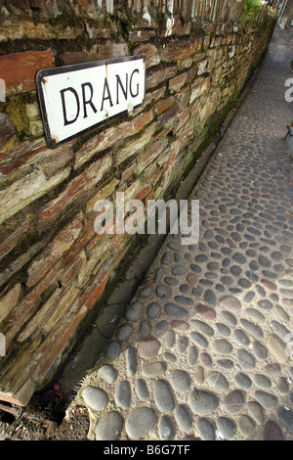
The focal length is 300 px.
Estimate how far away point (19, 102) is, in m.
0.80
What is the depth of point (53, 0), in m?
0.80
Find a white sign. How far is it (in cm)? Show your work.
Pixel: (89, 95)
Edges: (42, 115), (145, 70)
Size in the image = √((145 − 42)² + (115 − 70)²) = 112 px
Physical size ≈ 37.0 cm
Distance from the camera = focal length × physical size ÷ size in the image = 300 × 37.0 ÷ 112 = 99.1 cm
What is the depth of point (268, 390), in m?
1.48
